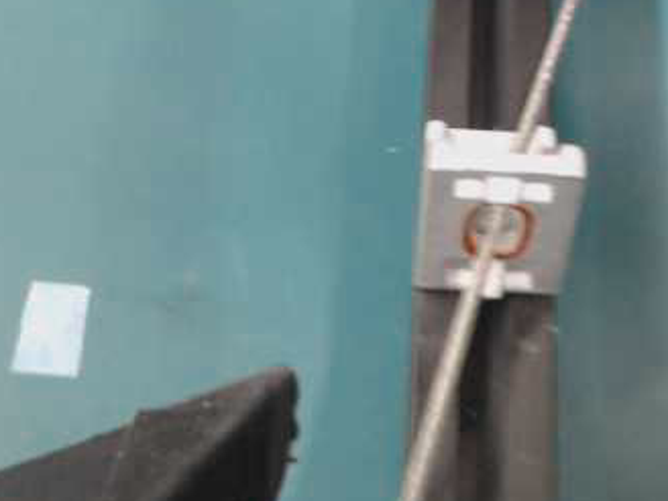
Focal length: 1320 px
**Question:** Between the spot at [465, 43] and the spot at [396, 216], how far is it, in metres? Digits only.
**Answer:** 0.039

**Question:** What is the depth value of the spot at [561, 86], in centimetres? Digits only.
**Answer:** 25.5

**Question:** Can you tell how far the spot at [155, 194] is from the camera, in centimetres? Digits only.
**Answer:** 24.0

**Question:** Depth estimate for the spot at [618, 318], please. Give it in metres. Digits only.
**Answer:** 0.225

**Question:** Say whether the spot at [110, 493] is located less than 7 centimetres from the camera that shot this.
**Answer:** Nope.

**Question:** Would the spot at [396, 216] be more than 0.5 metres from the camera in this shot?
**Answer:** Nope.

